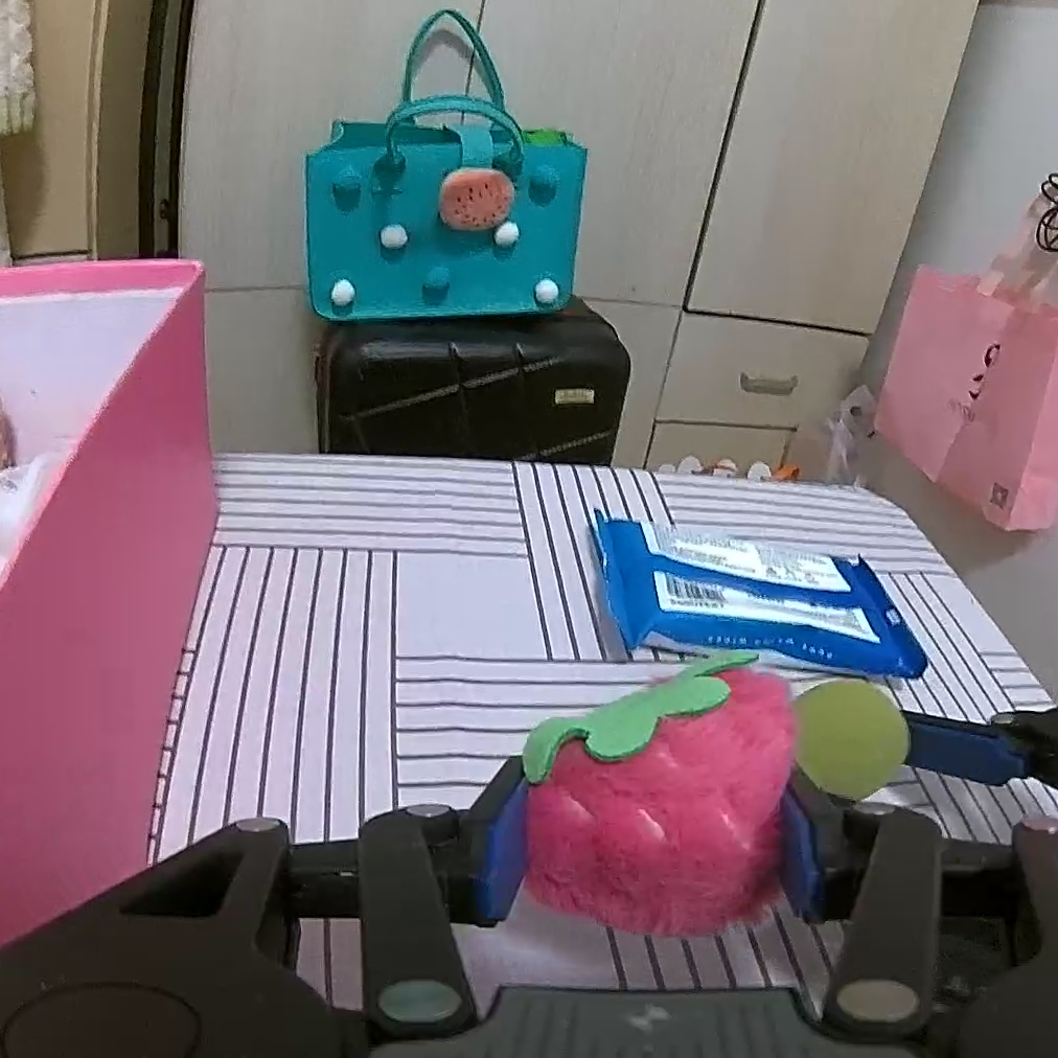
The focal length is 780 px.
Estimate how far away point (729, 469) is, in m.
1.254
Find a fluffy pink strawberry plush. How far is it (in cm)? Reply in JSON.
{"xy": [658, 806], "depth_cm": 13.6}
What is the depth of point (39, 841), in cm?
10.6
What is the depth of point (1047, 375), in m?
0.769
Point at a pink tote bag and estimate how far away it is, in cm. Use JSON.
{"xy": [987, 398], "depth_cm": 87.1}
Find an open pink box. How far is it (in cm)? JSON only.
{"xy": [41, 618], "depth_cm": 11.5}
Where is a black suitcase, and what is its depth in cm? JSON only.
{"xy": [475, 388], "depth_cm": 82.1}
